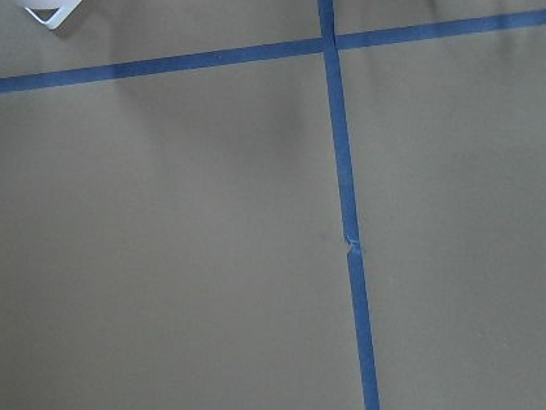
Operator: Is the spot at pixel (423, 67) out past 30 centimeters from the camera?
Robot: Yes
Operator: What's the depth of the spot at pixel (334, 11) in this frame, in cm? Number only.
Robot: 40.4
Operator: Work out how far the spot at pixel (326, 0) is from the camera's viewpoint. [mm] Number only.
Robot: 404
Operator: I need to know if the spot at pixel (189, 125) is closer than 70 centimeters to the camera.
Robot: Yes
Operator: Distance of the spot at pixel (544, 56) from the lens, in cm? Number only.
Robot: 41.2
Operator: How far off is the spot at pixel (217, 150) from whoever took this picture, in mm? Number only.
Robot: 402
